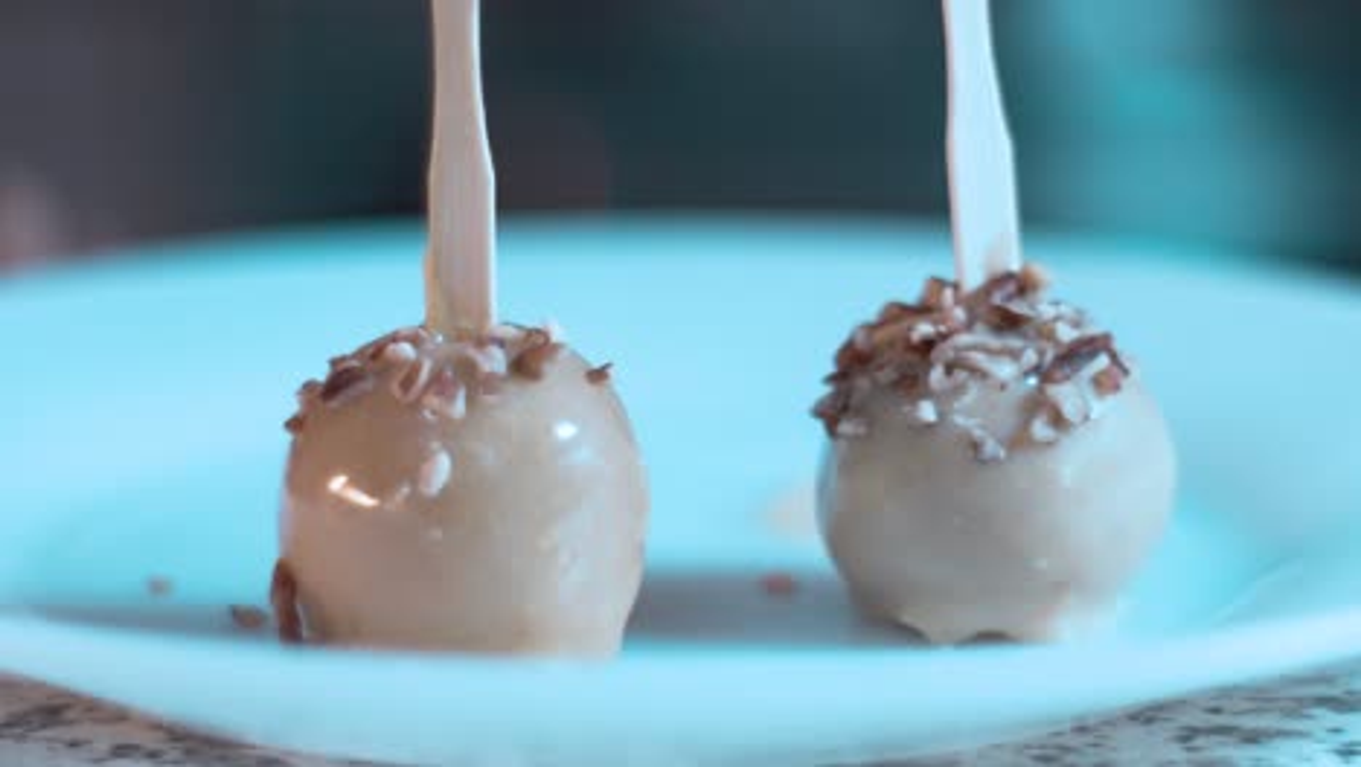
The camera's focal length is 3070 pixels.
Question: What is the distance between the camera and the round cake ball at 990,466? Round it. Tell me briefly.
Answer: I'd say 35 centimetres.

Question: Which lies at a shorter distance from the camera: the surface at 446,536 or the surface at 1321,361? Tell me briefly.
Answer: That's the surface at 446,536.

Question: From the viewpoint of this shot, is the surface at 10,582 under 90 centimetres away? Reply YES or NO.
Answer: YES

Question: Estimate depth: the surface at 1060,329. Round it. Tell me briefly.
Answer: Maybe 36 centimetres.

